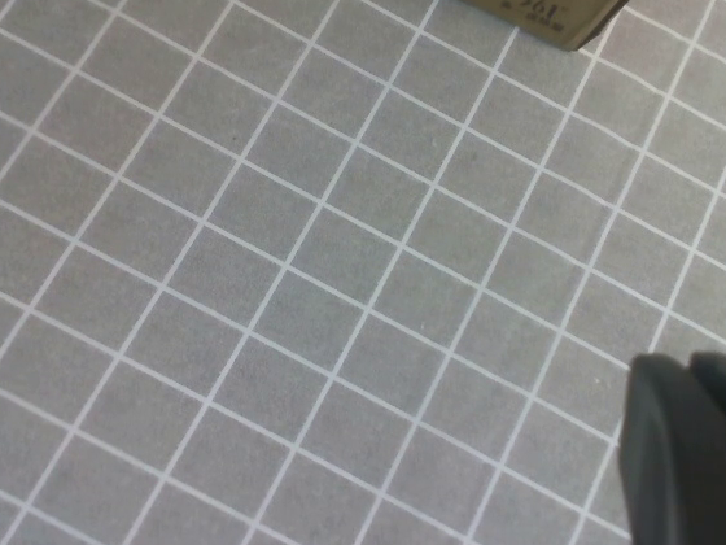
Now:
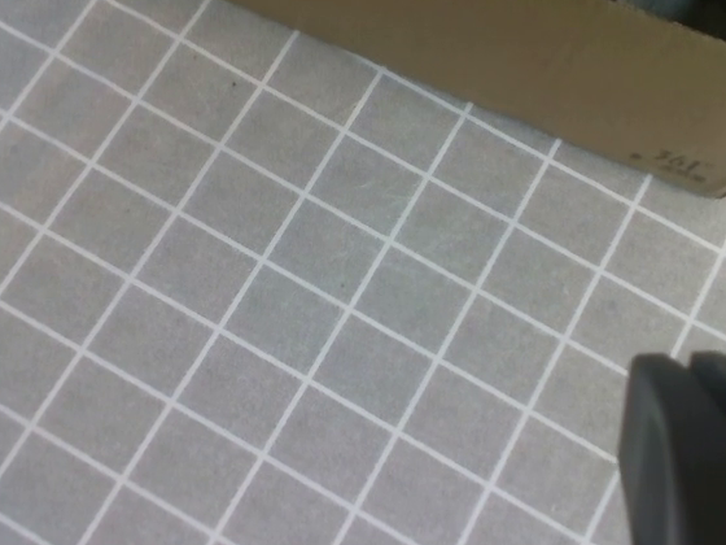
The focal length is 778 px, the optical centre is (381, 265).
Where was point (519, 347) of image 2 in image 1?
[394, 192]
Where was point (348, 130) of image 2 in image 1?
[237, 0]
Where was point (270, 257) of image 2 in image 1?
[165, 113]
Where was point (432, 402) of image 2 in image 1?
[317, 240]
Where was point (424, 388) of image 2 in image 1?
[310, 228]
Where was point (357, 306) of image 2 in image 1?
[248, 157]
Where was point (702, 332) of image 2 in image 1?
[550, 178]
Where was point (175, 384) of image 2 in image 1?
[78, 225]
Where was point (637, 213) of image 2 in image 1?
[496, 78]
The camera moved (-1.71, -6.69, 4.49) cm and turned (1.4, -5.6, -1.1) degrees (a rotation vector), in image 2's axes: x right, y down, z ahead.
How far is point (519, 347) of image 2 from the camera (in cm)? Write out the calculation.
Match in image 1: (394, 192)
Lens distortion: small
Corrected for the turn = (394, 192) rotated by (-1.4, 5.6, 1.1) degrees = (472, 212)
Disparity in y = 212 - 347 = -135 px
Pixels from centre = 212 - 265 = -53 px
Depth = (focal length · move down - pixels from centre · move ahead) / disparity = (778 · (-6.69) - (-53) · 4.49) / (-135) = (-5204.82 - (-237.97)) / (-135) = -4966.85 / (-135) = 36.8 cm
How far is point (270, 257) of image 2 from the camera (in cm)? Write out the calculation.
Match in image 1: (165, 113)
Lens distortion: small
Corrected for the turn = (165, 113) rotated by (-1.4, 5.6, 1.1) degrees = (248, 132)
Disparity in y = 132 - 257 = -125 px
Pixels from centre = 132 - 265 = -133 px
Depth = (focal length · move down - pixels from centre · move ahead) / disparity = (778 · (-6.69) - (-133) · 4.49) / (-125) = (-5204.82 - (-597.17)) / (-125) = -4607.65 / (-125) = 36.9 cm
